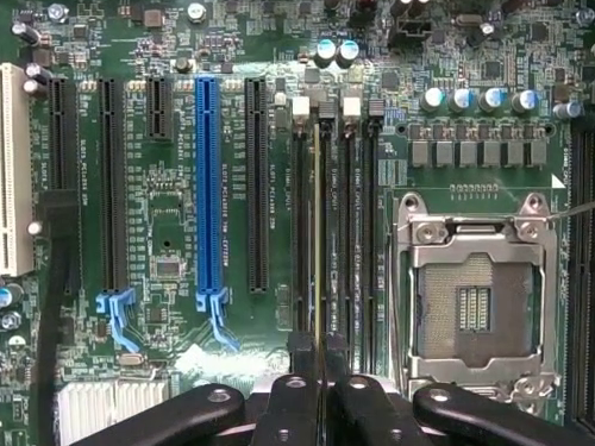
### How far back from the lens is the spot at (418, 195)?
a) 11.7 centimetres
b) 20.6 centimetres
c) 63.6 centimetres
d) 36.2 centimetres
b

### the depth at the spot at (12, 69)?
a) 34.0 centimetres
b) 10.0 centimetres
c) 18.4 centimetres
c

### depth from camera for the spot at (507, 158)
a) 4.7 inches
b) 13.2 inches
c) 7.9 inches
c

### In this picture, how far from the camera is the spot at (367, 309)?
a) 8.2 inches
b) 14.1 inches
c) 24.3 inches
a

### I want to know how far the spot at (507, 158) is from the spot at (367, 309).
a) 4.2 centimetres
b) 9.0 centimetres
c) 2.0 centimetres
b

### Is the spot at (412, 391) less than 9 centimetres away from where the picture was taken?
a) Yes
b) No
b

